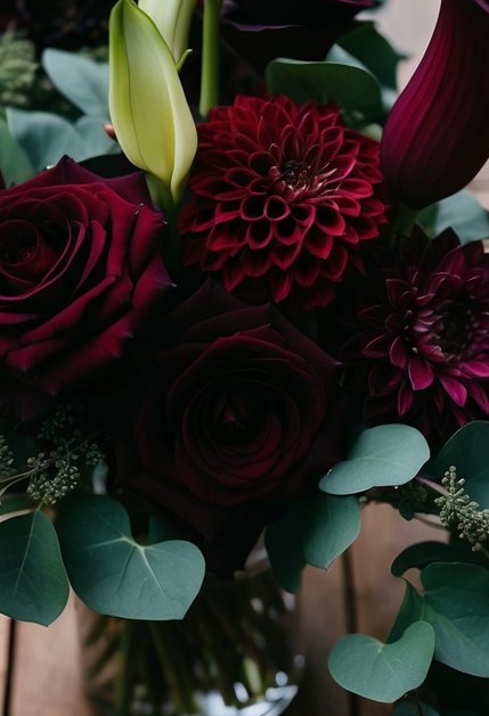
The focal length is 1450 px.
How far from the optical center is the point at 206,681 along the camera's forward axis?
76 cm

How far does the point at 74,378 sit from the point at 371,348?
122mm

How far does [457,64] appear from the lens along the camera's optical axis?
57 centimetres

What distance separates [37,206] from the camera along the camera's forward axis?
556mm

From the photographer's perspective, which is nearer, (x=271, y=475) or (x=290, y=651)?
(x=271, y=475)

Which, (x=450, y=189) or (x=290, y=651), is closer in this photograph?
(x=450, y=189)

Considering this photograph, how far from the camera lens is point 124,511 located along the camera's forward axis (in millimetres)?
601

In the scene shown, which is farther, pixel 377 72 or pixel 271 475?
pixel 377 72

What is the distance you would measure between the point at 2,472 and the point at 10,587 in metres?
0.05

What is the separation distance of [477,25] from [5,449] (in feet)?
0.81

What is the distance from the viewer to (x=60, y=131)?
26.7 inches

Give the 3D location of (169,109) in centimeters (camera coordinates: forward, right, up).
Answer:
(56, -3, 10)

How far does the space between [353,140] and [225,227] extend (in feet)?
0.23

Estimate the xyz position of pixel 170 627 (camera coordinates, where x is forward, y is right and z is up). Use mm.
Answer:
(721, -37, -134)

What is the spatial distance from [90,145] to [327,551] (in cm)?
23

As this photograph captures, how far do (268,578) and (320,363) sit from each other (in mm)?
211

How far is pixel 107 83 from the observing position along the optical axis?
0.71 metres

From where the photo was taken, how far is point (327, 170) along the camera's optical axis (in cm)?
58

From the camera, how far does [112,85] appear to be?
1.82 ft

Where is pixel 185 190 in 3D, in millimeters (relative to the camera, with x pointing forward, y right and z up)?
(610, -25, 71)

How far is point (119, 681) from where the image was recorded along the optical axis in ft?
2.48
